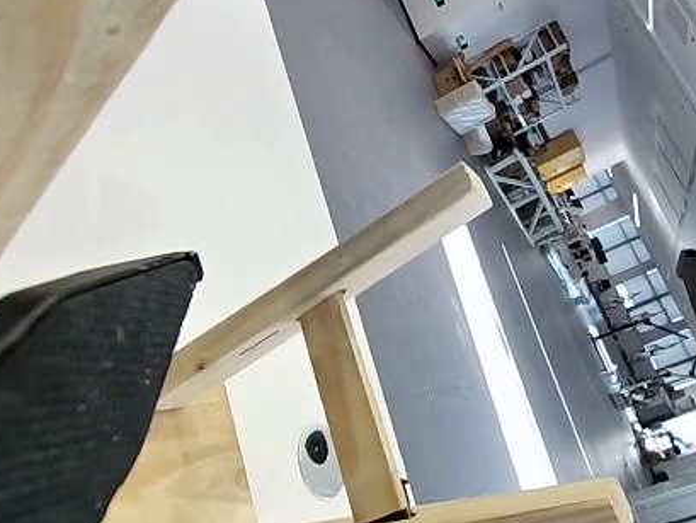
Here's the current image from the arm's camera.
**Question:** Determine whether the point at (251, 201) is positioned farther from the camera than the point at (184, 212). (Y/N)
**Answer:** Y

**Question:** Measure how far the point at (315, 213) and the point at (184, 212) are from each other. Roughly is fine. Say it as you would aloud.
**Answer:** Two hundred nine millimetres

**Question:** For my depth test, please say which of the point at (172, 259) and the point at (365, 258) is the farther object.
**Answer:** The point at (365, 258)

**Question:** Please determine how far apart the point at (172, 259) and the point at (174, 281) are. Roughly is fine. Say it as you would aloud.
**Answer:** Four millimetres

